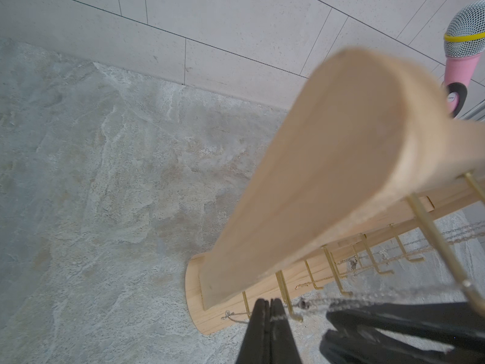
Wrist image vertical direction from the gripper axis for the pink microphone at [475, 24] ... up
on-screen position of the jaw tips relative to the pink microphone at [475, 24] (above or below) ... below
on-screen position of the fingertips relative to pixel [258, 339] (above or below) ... above
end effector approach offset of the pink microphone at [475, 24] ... 0.23m
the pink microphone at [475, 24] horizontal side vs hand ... right
